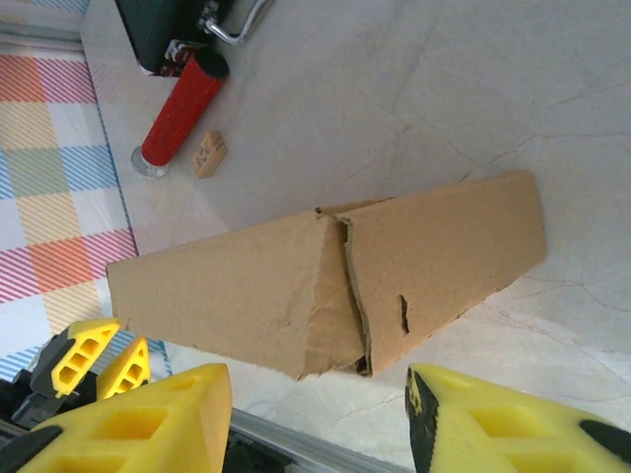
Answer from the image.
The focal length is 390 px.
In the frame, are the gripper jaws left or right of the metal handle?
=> Right
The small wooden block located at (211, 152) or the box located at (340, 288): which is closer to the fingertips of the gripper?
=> The box
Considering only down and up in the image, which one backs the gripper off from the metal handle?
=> Down
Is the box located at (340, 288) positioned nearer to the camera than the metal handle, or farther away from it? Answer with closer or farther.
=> Closer
